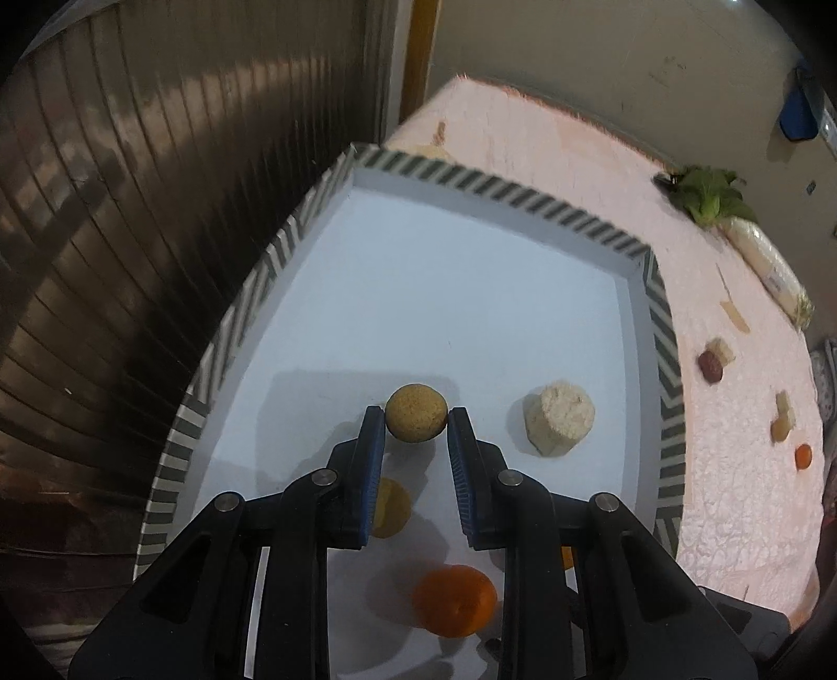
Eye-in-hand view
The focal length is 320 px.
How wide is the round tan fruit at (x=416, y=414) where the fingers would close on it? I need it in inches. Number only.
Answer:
0.9
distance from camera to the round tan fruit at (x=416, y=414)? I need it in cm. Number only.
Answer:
11.2
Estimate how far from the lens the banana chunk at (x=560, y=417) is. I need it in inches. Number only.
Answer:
5.1
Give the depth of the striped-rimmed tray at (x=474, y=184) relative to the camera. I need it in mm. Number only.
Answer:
190
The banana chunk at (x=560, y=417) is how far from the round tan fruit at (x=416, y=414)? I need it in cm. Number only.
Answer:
6.7
